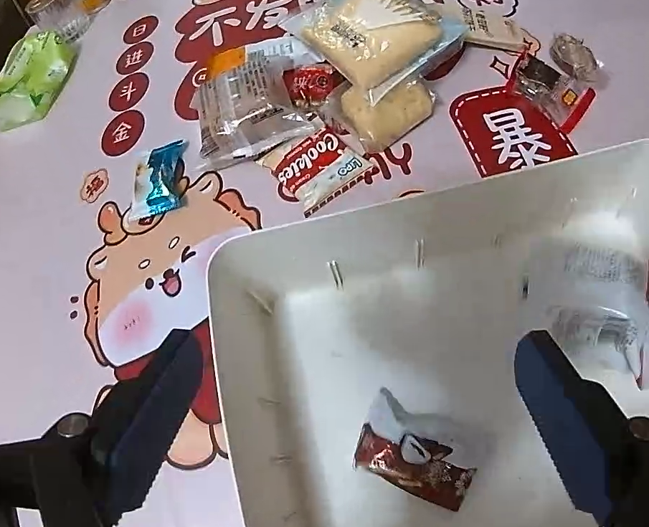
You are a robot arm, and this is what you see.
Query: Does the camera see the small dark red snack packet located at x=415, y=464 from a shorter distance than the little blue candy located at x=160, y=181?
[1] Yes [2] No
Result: [1] Yes
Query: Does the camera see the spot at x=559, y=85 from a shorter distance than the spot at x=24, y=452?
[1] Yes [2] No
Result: [2] No
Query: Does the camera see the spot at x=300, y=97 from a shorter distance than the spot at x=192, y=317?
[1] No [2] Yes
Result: [1] No
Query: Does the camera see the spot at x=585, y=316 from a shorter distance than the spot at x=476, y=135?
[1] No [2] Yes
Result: [2] Yes
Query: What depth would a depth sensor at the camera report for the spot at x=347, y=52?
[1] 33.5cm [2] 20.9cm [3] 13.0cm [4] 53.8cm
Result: [1] 33.5cm
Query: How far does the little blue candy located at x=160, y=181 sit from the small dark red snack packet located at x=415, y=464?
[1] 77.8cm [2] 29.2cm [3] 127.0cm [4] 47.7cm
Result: [2] 29.2cm
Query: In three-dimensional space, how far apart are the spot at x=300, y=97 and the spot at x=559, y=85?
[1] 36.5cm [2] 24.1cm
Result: [2] 24.1cm
